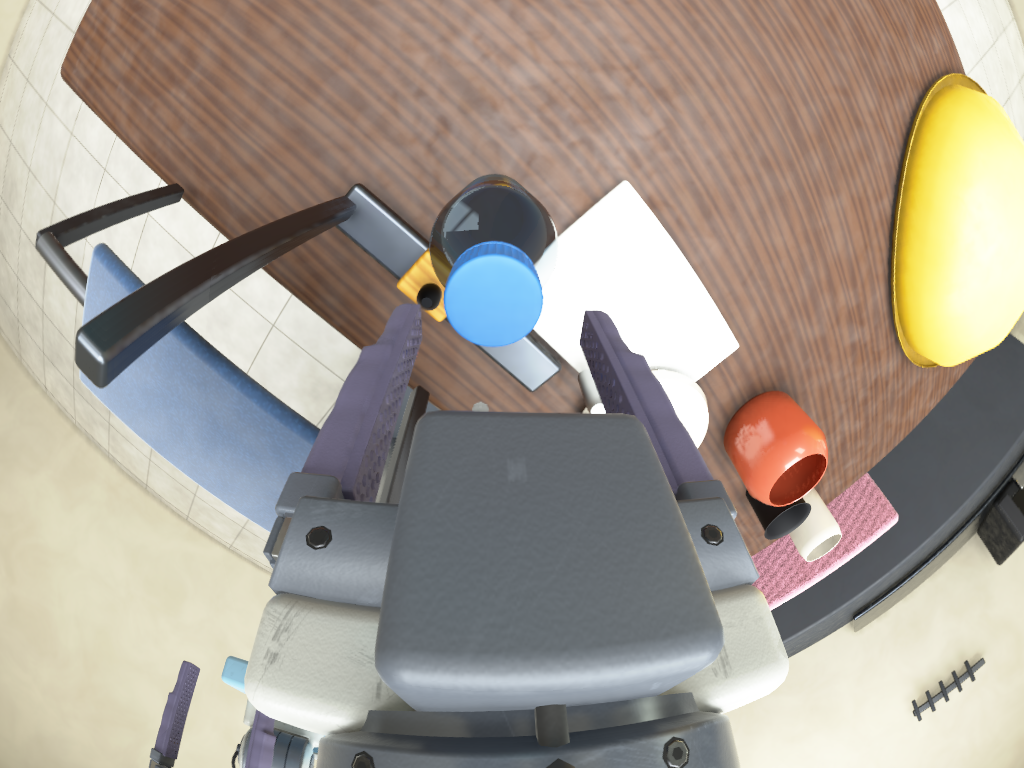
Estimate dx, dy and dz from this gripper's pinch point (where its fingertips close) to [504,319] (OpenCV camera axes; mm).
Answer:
(2, 4, -35)

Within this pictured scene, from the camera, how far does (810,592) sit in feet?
4.116

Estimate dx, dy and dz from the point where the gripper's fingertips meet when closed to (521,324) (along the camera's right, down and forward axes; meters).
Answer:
(0.007, 0.006, -0.033)

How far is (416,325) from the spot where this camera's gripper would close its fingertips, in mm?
38

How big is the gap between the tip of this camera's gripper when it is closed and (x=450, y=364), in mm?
293

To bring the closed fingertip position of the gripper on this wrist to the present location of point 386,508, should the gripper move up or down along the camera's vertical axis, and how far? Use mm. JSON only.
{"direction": "down", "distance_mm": 47}

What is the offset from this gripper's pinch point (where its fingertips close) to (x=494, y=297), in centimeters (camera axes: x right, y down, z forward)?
(-0.2, -0.3, -3.9)

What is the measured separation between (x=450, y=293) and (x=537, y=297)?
29 millimetres

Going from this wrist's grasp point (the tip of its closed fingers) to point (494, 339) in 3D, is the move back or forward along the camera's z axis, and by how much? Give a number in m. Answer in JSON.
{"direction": "back", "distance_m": 0.031}

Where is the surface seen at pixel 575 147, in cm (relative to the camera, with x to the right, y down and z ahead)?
(6.1, -22.6, 32.4)

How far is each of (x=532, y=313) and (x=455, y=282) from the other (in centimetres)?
2.8

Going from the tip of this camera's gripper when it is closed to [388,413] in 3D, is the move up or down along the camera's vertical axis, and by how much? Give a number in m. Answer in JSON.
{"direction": "down", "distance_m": 0.034}

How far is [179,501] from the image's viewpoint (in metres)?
1.763

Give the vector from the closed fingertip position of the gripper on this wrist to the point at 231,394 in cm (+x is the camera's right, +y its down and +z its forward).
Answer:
(-15.1, 3.2, 1.1)

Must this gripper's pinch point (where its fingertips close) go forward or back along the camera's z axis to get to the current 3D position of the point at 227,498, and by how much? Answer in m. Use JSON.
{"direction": "forward", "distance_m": 0.060}

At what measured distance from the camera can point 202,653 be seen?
140.0 cm

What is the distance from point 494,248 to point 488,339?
32 millimetres

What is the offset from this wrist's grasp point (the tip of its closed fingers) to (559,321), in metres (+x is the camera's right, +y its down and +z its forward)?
(0.056, -0.042, 0.251)

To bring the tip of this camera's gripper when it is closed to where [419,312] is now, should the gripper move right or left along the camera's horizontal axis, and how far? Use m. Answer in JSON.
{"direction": "left", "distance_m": 0.034}

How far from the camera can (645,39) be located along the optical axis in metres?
0.258
